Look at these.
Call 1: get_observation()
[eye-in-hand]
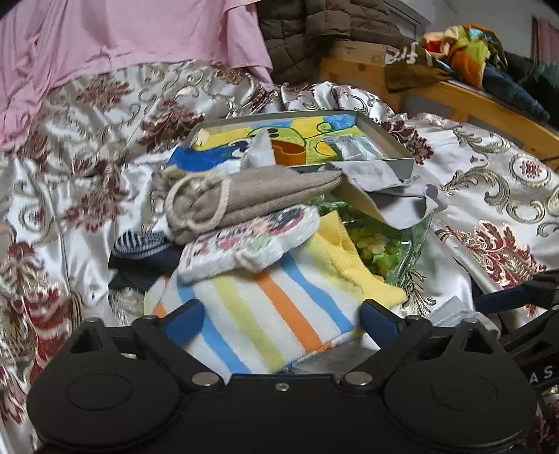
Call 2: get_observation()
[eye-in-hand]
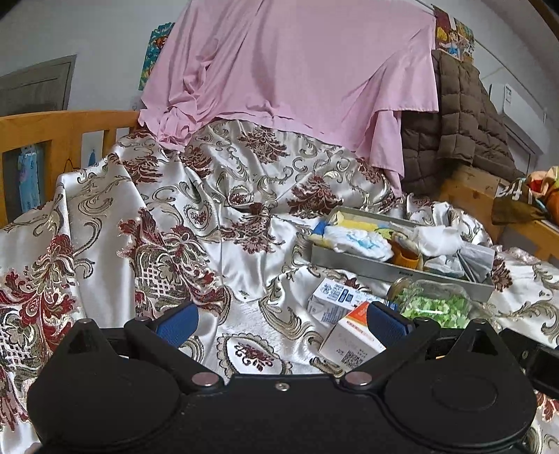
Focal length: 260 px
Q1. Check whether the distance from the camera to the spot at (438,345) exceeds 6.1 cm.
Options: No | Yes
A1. Yes

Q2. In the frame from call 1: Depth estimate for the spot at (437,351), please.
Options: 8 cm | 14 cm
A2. 8 cm

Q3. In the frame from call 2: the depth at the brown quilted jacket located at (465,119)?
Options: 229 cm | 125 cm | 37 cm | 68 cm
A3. 68 cm

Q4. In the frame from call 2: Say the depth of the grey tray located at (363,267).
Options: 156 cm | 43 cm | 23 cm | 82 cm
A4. 43 cm

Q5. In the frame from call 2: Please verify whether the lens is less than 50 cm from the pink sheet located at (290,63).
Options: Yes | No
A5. No

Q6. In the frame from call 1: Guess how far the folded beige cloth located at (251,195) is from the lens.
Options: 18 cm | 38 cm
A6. 18 cm

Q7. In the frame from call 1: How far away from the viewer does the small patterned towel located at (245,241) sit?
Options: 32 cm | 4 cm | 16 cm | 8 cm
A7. 16 cm

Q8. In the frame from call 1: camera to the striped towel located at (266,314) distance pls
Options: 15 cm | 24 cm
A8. 15 cm

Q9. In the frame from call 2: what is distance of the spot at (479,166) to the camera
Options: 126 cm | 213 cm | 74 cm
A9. 74 cm

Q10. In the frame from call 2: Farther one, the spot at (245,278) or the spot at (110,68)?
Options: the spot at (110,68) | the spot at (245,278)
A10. the spot at (110,68)

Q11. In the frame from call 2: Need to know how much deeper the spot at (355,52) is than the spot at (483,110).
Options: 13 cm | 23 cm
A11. 23 cm

